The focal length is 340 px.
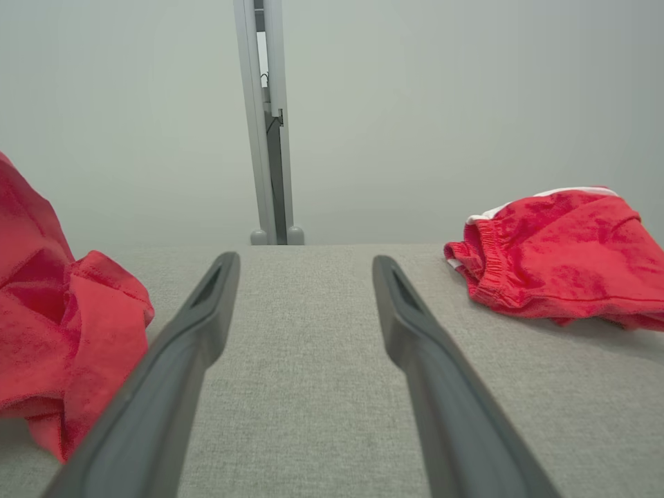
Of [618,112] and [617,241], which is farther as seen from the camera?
[618,112]

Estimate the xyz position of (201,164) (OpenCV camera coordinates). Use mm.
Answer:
(-277, -181, 699)

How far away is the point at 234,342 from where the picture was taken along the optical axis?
27.2cm

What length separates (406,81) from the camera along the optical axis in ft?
2.134

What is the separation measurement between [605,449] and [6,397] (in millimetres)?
344

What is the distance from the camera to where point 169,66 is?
611mm

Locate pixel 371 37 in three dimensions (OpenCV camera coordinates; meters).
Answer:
(0.072, -0.387, 0.613)

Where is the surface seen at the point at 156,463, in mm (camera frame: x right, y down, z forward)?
(-29, 36, 54)

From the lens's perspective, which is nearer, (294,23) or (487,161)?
(294,23)

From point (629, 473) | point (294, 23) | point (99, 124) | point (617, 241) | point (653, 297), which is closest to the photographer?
point (629, 473)

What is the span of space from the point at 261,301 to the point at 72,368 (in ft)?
0.532

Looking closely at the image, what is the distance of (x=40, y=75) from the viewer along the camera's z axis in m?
0.603

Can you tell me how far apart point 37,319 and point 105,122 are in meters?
0.616

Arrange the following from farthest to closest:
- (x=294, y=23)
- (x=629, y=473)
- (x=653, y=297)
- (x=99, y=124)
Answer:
(x=99, y=124) → (x=294, y=23) → (x=653, y=297) → (x=629, y=473)

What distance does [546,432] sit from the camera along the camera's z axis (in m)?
0.212

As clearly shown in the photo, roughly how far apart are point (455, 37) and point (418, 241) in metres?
0.416

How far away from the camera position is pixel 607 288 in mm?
270

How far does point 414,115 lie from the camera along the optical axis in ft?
2.232

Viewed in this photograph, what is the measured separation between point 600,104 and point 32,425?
946mm

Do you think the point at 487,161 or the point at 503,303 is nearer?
the point at 503,303

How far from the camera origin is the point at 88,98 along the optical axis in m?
0.628

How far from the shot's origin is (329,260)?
1.347ft

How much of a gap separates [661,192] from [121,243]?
4.061 feet
